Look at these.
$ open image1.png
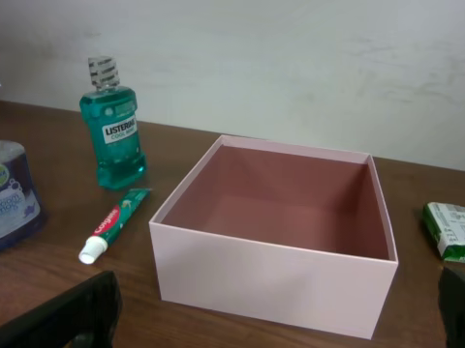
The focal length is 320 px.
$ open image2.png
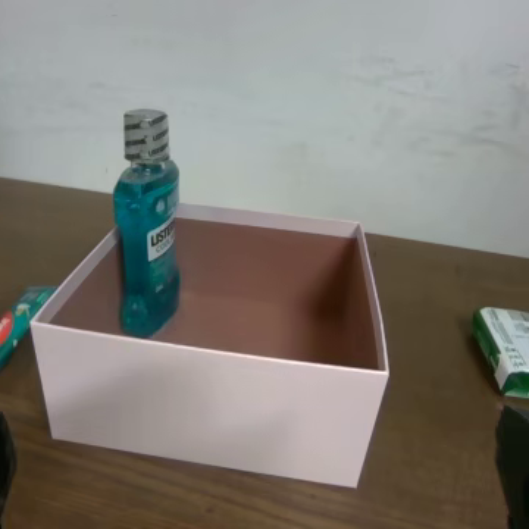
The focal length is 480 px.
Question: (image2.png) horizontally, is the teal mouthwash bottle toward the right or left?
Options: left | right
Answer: left

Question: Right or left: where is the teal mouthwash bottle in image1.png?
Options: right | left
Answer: left

